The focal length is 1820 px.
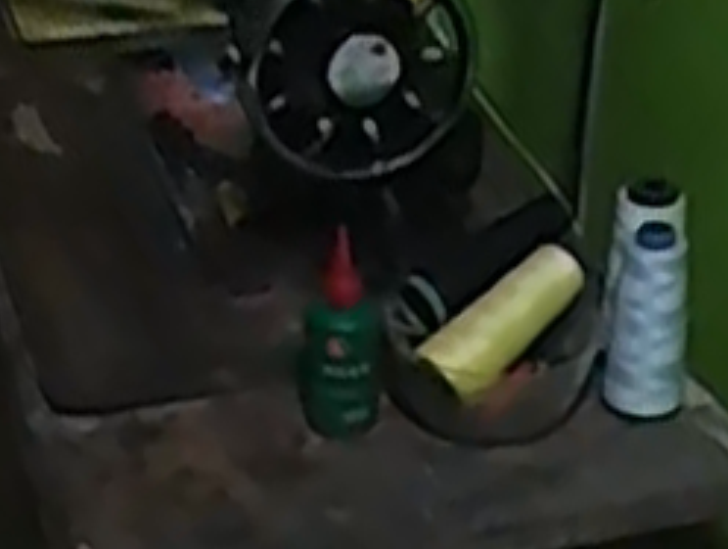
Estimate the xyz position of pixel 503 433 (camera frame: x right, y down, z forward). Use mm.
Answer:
(80, 91, 1040)

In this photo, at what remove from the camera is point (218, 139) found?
53.67 inches

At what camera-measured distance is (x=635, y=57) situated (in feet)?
3.950

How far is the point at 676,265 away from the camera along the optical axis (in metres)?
1.029

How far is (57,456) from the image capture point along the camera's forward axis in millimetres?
994

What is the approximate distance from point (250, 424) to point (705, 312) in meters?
0.282

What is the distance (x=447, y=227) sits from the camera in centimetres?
115.2

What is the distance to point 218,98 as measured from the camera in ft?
4.524

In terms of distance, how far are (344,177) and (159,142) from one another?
29.4cm

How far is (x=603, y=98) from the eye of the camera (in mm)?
1235

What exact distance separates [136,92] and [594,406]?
550 mm

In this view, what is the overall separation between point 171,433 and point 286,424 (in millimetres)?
66

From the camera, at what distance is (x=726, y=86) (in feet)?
3.638

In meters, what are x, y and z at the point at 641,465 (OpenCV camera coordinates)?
(0.159, 0.109, 1.032)

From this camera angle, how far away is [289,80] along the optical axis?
1.081 meters

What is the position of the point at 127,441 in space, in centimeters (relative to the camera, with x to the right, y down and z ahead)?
(-13.4, 9.5, 103.4)

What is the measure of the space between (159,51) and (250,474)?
0.574m

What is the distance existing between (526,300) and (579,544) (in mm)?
151
